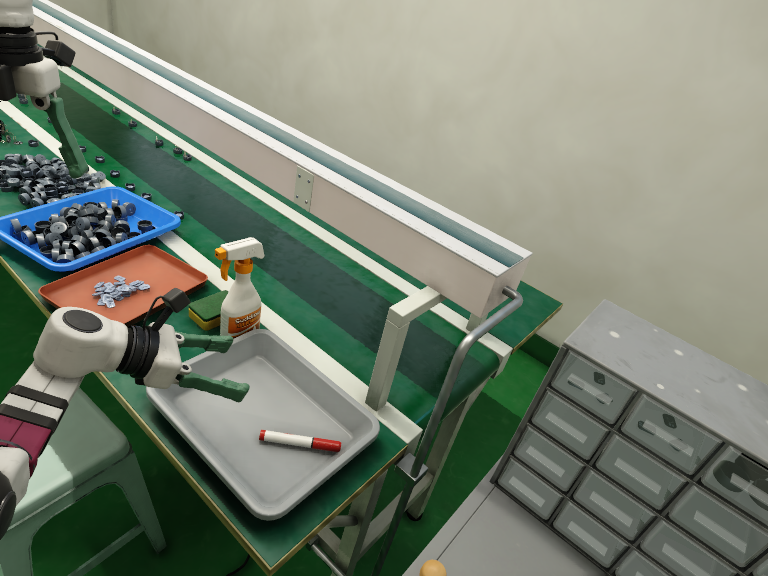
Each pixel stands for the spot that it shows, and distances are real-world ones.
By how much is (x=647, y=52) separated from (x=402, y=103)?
108.2 cm

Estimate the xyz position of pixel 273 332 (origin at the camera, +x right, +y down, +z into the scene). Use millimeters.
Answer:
(-234, 94, 1053)

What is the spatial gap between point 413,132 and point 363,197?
5.325ft

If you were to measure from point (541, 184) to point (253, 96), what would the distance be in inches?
76.22

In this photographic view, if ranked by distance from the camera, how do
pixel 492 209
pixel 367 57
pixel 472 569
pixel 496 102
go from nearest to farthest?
pixel 472 569 < pixel 496 102 < pixel 492 209 < pixel 367 57

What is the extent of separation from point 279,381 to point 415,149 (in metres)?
1.78

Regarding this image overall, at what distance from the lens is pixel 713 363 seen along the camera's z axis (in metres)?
0.65

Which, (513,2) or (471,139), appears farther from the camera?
(471,139)

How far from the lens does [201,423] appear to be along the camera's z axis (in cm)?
82.8

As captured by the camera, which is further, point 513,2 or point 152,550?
point 513,2

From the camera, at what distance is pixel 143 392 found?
86.1cm

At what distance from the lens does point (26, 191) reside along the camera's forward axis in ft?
4.16

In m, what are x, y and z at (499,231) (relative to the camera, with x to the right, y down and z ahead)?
(0.536, -0.262, 2.305)

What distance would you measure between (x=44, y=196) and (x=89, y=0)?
334.3 cm

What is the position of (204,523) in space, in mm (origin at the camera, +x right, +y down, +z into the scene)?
(-522, 684, 1443)

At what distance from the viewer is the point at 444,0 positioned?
6.932 ft

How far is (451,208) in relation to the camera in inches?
95.75

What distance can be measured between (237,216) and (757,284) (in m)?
1.76

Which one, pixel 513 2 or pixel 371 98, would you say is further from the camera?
pixel 371 98

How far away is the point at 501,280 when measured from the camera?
820 millimetres

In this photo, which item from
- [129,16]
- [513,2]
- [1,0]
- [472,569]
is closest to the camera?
[1,0]

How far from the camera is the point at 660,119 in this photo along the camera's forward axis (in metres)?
1.75

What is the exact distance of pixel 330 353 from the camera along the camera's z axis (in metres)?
1.04
